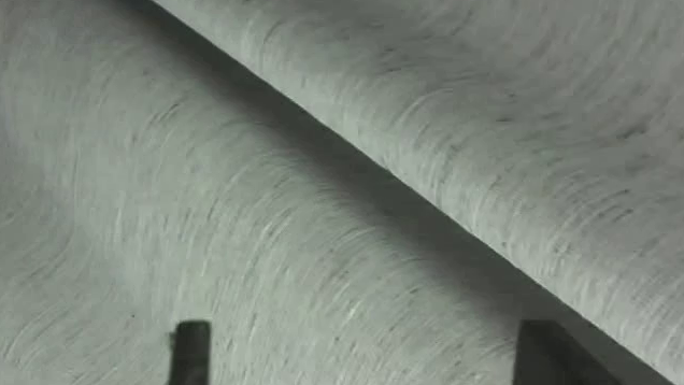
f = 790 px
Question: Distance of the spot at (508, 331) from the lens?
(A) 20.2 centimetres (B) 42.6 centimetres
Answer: (B) 42.6 centimetres

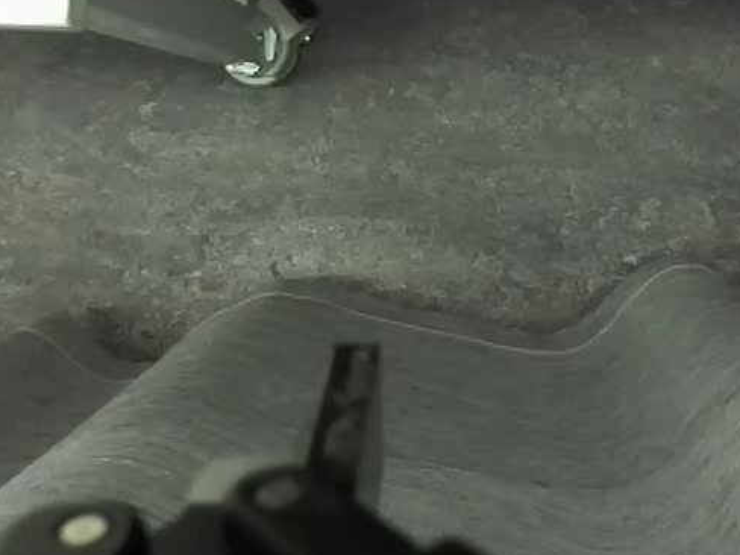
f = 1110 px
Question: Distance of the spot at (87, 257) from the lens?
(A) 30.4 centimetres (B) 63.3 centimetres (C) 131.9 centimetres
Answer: (C) 131.9 centimetres

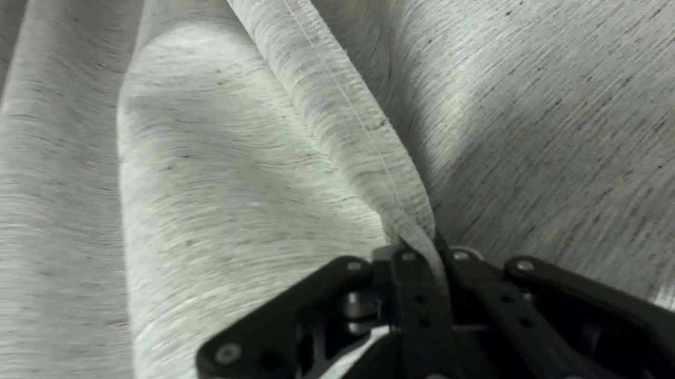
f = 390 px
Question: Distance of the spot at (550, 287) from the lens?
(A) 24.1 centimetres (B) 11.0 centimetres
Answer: (B) 11.0 centimetres

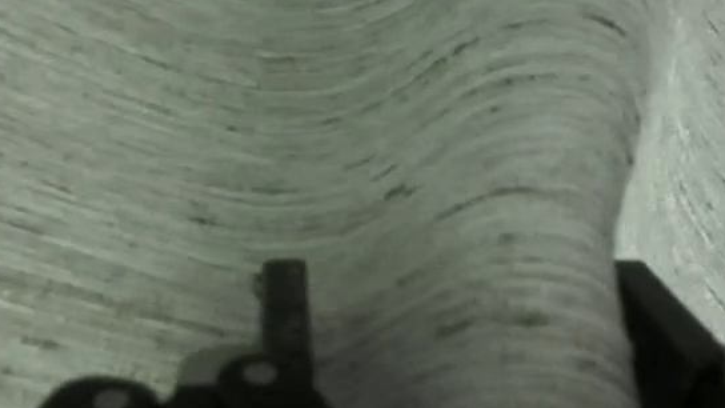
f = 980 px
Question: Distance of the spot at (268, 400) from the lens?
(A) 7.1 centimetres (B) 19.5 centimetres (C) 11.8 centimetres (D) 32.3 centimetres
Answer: (C) 11.8 centimetres

